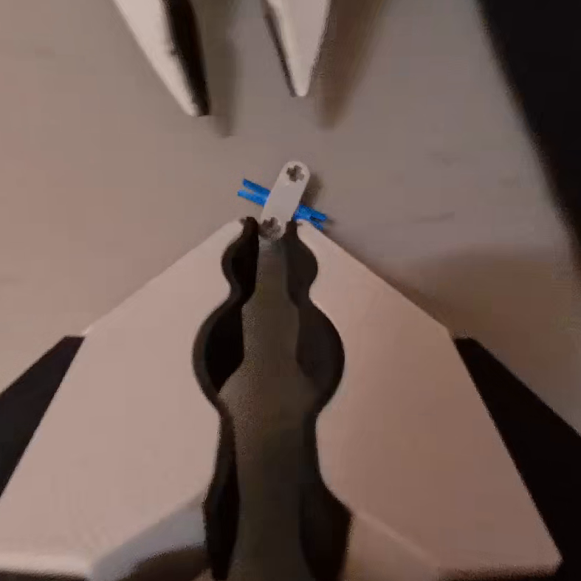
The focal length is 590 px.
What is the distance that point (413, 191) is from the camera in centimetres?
16.8

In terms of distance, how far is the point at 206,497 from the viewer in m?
0.071

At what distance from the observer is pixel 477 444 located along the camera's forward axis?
80 mm

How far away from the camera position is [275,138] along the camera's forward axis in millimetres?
173

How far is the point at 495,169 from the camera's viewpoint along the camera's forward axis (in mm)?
170

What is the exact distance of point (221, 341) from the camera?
0.329 feet

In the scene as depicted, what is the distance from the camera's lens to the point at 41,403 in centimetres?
8.3

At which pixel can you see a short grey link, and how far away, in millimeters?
(285, 198), 158 millimeters

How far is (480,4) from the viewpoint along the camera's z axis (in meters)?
0.184
